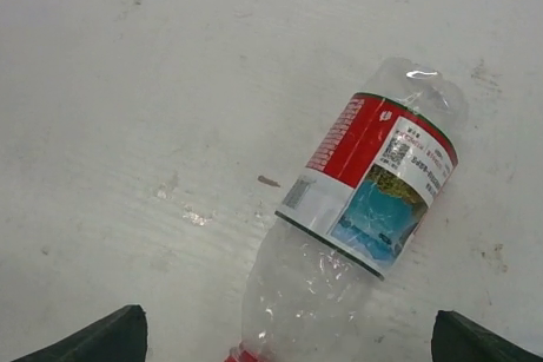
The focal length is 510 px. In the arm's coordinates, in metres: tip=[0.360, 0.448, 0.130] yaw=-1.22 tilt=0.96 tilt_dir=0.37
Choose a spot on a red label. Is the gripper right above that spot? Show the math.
Red label: at (372, 182)
Where the gripper would land: (295, 308)
Error right in the picture ≈ 0.032 m
Error up in the picture ≈ 0.052 m
Picture right, in the arm's axes = (cos(yaw), sin(yaw)) = (cos(-1.22), sin(-1.22)) = (0.344, -0.939)
Picture up, in the arm's axes = (-sin(yaw), cos(yaw)) = (0.939, 0.344)
Move = error right * picture right + error up * picture up = 0.032 * (0.344, -0.939) + 0.052 * (0.939, 0.344) = (0.060, -0.012) m
Target = tip + move = (0.360, 0.448) + (0.060, -0.012) = (0.420, 0.436) m
Length of the move = sqrt(0.060^2 + (-0.012)^2) = 0.061 m
Lined up (within 0.02 m)? 0.061 >= 0.02, so no
